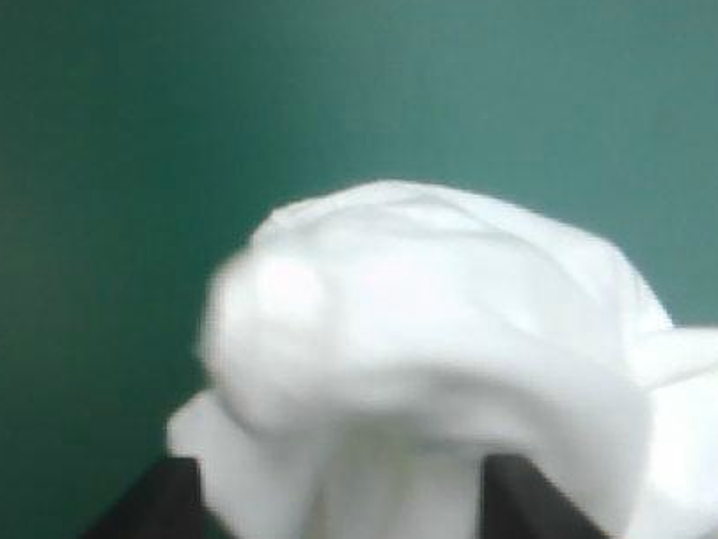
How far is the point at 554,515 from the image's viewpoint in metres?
0.097

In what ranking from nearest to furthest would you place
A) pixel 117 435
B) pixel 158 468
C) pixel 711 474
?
pixel 158 468 → pixel 711 474 → pixel 117 435

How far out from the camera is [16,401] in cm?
23.6

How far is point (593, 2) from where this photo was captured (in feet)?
0.793

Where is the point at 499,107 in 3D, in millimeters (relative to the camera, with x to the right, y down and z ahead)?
(38, -44, 238)

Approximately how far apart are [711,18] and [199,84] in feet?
0.459

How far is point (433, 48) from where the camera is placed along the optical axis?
0.803ft

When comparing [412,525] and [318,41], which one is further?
[318,41]

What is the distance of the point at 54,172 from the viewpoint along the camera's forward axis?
0.253 m

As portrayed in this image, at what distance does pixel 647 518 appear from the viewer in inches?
6.47

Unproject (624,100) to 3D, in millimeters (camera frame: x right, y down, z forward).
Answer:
(70, -44, 233)

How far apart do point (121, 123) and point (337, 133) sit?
0.064 metres

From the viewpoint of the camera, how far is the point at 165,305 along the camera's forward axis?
23.7cm

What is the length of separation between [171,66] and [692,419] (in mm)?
170

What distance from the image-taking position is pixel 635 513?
164mm

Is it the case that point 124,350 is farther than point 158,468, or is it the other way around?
point 124,350

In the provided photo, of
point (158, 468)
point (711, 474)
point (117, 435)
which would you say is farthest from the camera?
point (117, 435)

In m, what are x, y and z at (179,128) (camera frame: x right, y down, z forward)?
(-0.051, -0.040, 0.250)

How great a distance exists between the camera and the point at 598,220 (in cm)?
22.6

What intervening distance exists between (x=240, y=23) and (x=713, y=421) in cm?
16.7

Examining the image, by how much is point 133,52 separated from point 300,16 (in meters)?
0.050

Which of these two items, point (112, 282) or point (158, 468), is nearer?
point (158, 468)

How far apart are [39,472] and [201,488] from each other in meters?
0.135
